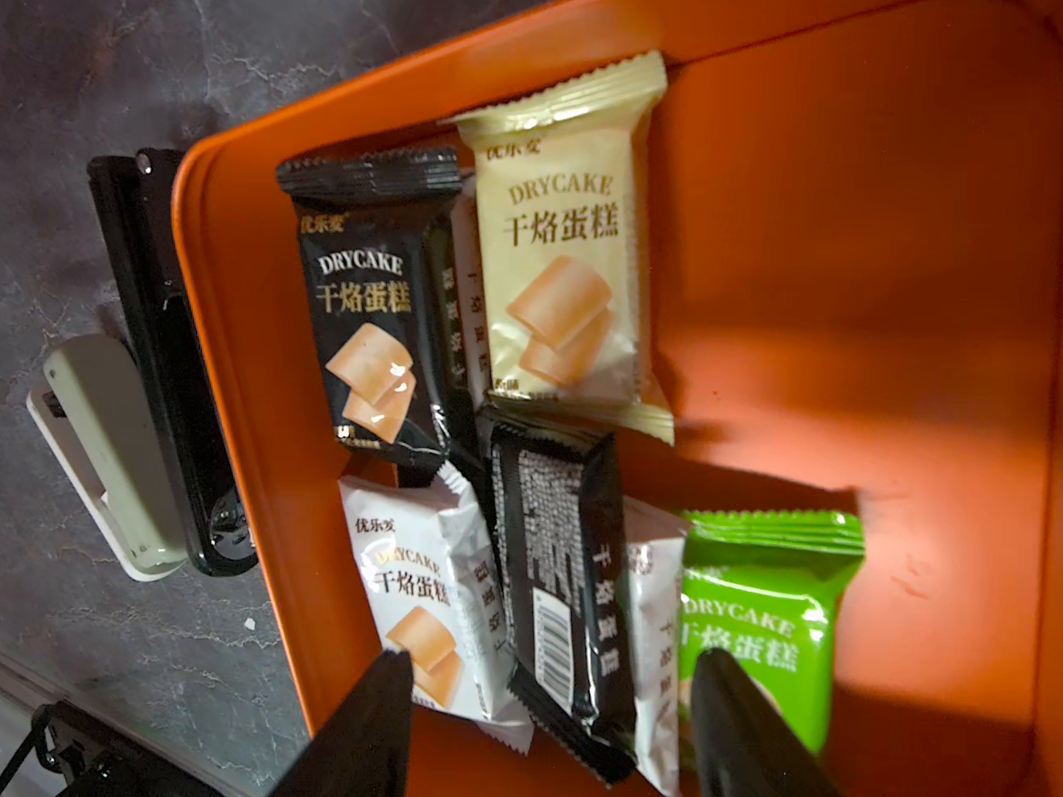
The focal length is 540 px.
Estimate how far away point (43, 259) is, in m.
0.272
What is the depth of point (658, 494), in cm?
15.7
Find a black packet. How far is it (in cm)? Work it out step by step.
Position in the image: (552, 466)
Edges: (552, 424), (578, 759)
Apparent span = √((578 - 552)² + (759 - 424)²) = 336 px
Actual span ≈ 8.4 cm
Distance = focal length · actual span / apparent span = 540 · 8.4 / 336 = 13.5 cm
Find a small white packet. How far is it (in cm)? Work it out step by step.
Position in the image: (654, 530)
Edges: (657, 509), (657, 788)
Apparent span = 788 - 509 = 279 px
Actual span ≈ 6.8 cm
Distance = focal length · actual span / apparent span = 540 · 6.8 / 279 = 13.2 cm
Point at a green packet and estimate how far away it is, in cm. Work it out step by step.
Position in the image: (772, 566)
Edges: (681, 630), (833, 632)
Apparent span = √((833 - 681)² + (632 - 630)²) = 152 px
Actual span ≈ 3.6 cm
Distance = focal length · actual span / apparent span = 540 · 3.6 / 152 = 12.8 cm
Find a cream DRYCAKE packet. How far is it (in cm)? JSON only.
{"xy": [557, 144], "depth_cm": 12.9}
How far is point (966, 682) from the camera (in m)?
0.132
